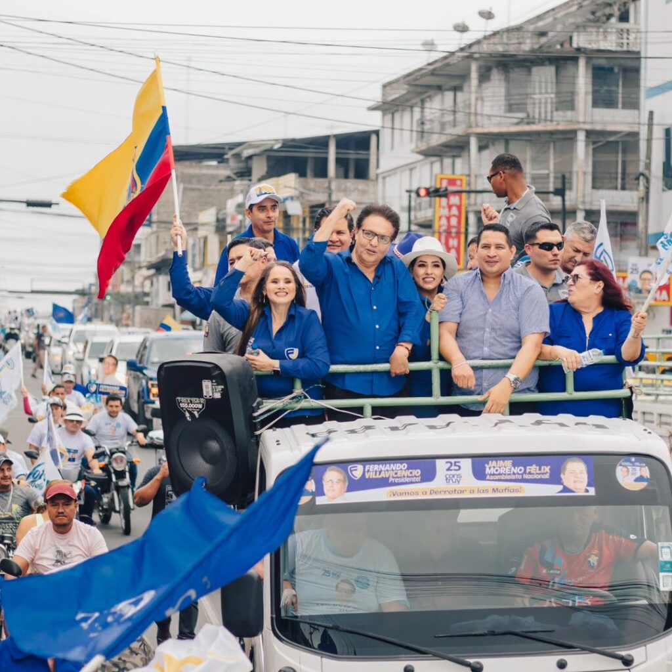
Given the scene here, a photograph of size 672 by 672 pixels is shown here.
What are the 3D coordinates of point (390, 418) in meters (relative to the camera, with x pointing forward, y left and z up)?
(6.33, -0.26, -0.40)

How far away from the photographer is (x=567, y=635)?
505 centimetres

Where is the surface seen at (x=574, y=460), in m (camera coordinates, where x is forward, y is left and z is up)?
(5.36, -0.98, -0.51)

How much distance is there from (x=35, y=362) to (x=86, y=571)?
6641 cm

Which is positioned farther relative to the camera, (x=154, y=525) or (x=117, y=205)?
(x=117, y=205)

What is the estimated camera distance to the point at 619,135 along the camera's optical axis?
188ft

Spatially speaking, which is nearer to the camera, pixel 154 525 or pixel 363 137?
pixel 154 525

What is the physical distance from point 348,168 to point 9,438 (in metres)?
51.6

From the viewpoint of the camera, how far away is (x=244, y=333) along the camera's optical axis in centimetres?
680

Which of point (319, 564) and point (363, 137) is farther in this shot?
point (363, 137)

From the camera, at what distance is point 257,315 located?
678cm

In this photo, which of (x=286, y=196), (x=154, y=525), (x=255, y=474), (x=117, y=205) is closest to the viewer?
(x=154, y=525)

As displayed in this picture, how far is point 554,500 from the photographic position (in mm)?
5328

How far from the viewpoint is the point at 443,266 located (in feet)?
23.7

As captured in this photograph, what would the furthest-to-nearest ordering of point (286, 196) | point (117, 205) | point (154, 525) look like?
1. point (286, 196)
2. point (117, 205)
3. point (154, 525)

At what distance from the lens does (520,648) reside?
4.99 meters

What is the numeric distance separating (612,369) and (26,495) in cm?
715

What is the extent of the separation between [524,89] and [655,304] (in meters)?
29.2

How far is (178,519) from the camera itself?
4.73 meters

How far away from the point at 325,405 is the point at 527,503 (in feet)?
4.05

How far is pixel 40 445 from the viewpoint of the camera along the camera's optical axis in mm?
16578

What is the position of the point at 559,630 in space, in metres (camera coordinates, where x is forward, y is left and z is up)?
(5.07, -0.86, -1.14)

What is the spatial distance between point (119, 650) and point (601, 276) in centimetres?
344
